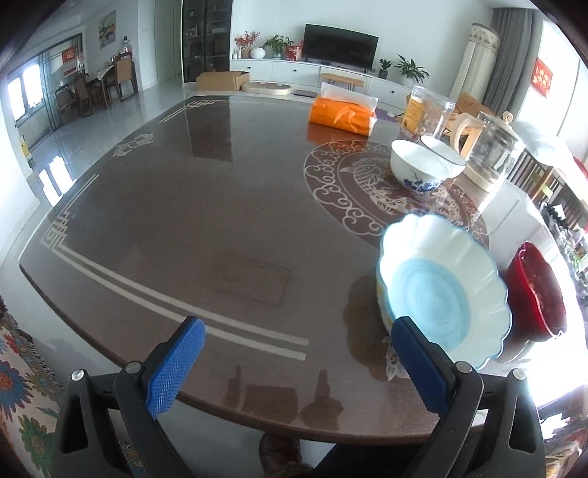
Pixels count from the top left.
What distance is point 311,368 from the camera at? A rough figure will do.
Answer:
Approximately 17 cm.
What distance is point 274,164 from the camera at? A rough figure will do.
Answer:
Approximately 35 cm.
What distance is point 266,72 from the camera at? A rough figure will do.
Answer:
Approximately 230 cm.
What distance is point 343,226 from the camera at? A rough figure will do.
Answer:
Approximately 28 cm.
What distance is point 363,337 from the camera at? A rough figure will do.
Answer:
Approximately 19 cm.
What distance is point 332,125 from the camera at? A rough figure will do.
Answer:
Approximately 47 cm.
